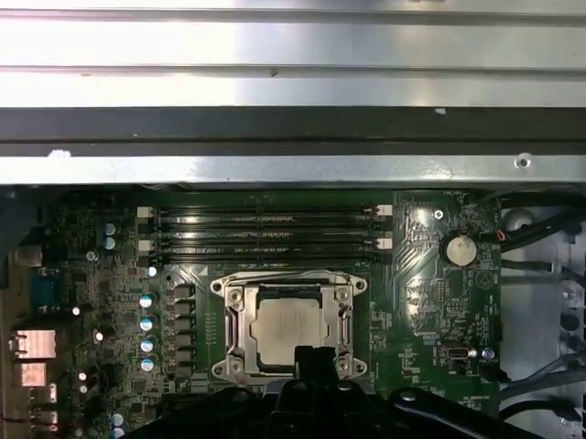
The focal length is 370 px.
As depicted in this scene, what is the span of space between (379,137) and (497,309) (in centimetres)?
21.0

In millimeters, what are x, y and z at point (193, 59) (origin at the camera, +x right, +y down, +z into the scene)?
(-70, -118, 260)

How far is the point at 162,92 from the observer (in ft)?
0.86

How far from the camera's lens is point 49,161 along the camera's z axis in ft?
0.29

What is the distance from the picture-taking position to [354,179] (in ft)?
0.30

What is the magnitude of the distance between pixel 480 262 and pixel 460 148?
0.590 ft

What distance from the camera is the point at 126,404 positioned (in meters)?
0.24

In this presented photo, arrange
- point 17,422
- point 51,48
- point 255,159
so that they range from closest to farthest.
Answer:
point 255,159, point 17,422, point 51,48

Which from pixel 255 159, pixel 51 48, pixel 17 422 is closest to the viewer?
pixel 255 159

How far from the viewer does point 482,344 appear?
0.24 metres

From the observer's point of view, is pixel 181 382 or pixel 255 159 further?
pixel 181 382

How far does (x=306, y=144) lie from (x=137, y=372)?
218 millimetres

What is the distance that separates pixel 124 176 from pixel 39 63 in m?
0.24

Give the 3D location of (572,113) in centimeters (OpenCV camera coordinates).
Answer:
(7.0, -2.7, 8.9)

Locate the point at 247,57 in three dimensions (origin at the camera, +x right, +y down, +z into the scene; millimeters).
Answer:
(-31, -120, 261)

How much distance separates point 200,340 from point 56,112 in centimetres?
18.5

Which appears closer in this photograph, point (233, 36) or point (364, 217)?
point (364, 217)

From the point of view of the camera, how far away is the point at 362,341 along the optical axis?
24.2 centimetres

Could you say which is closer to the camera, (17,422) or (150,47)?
(17,422)

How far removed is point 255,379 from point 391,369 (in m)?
0.09

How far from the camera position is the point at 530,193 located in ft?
0.84

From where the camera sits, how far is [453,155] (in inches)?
3.56

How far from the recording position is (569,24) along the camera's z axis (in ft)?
0.86
